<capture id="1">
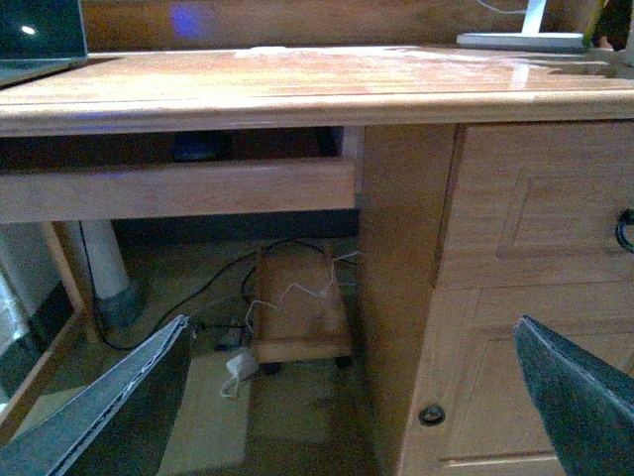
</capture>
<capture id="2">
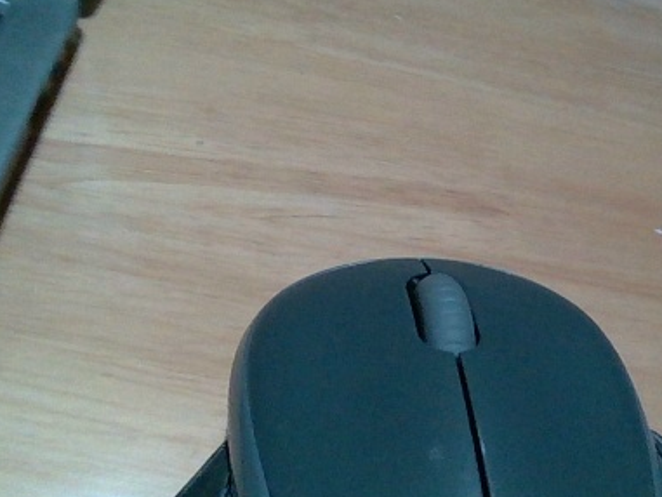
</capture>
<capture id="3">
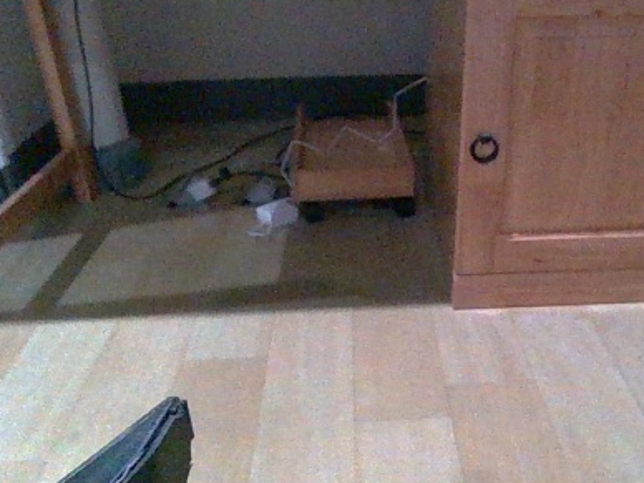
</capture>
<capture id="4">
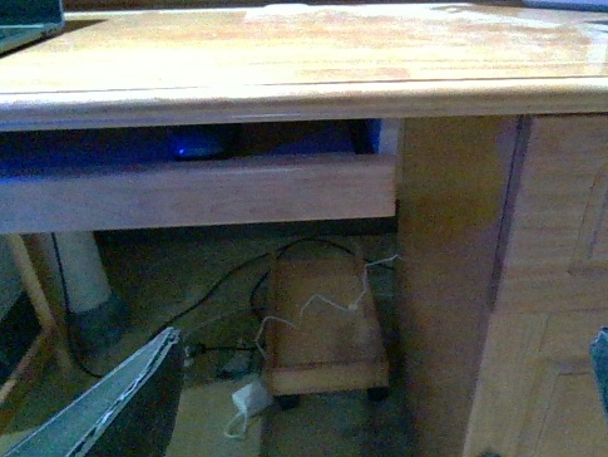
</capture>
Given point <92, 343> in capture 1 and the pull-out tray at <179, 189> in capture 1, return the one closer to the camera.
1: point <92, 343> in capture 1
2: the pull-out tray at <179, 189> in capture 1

2

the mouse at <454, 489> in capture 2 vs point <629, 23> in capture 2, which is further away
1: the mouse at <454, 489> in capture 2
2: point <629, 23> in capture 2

2

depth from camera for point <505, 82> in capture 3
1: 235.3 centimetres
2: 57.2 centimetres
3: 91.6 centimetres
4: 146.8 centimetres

3

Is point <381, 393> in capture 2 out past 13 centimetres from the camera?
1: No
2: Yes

1

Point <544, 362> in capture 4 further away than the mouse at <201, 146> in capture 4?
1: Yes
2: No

1

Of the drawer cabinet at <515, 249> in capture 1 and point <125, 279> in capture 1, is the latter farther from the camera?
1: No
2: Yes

2

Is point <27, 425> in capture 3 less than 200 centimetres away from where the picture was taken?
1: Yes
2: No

1

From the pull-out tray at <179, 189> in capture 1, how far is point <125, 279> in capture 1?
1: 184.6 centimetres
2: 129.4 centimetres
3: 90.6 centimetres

3

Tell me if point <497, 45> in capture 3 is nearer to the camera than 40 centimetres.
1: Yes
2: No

2

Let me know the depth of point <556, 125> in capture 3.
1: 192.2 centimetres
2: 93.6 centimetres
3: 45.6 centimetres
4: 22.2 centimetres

2

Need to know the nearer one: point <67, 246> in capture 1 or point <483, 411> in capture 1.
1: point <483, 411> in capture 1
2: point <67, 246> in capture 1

1

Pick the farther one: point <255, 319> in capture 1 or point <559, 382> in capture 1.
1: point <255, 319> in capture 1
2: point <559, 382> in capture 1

1

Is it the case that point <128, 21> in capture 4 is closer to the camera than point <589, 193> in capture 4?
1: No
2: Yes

1

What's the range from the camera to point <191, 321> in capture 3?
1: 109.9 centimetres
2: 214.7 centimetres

1

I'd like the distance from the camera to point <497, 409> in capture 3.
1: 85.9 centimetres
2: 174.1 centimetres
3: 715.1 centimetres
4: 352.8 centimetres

1

